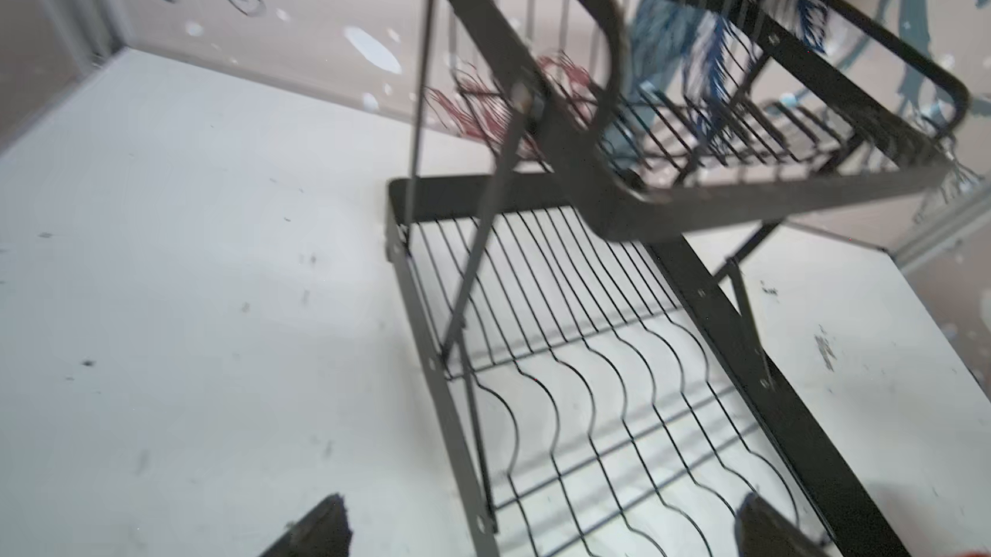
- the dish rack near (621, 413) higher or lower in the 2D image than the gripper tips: higher
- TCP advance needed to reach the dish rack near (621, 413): 20.1 cm
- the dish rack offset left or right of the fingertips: right by 7.5 cm
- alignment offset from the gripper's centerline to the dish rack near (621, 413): right by 7.5 cm and down by 16.0 cm
